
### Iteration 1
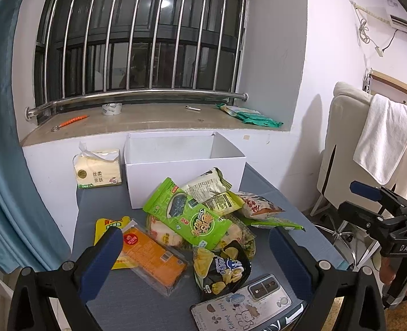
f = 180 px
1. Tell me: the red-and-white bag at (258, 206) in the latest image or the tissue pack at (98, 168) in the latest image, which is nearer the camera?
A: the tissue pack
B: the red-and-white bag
B
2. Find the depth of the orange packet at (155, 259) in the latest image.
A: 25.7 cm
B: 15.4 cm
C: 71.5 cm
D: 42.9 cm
A

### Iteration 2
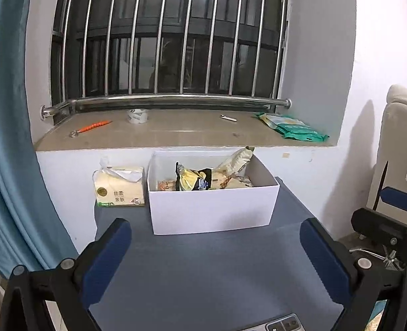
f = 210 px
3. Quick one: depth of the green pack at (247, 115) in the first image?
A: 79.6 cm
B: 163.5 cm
A
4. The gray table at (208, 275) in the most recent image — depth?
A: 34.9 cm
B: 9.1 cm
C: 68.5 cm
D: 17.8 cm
A
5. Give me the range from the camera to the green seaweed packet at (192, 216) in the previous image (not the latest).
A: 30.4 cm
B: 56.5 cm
A
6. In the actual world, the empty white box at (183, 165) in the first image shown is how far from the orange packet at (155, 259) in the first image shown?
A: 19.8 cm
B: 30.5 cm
A
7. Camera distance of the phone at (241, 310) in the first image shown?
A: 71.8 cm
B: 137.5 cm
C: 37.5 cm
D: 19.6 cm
D
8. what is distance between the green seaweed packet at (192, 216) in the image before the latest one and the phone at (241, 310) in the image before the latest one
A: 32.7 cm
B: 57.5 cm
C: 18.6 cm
C
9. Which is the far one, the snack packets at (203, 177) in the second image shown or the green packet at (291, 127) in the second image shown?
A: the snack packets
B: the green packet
B
